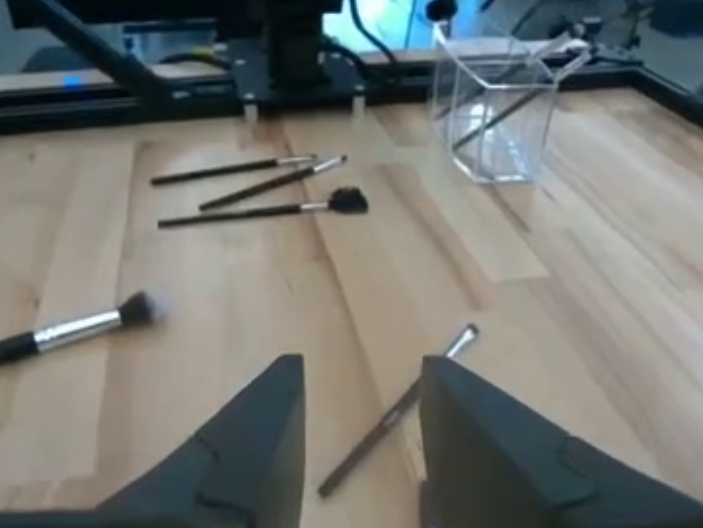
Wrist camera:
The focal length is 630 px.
### How far away does pixel (86, 45) sit from the point where this was shot in mm? Number only.
553

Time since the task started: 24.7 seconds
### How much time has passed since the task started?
24.7 seconds

### Checking: how far is the thin silver-tipped brush at (396, 410) from my camera right now in mm? Number only.
312

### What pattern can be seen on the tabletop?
It has a wood grain pattern made up of light and darker planks.

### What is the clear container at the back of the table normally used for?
It is normally used for holding and organizing small items upright.

### Of the largest brush at (39, 341) and pixel (589, 468), which is a longer way from the camera?
largest brush at (39, 341)

### Depth to pixel (51, 367), please. Use mm. Number only.
328

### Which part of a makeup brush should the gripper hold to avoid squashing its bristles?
The handle

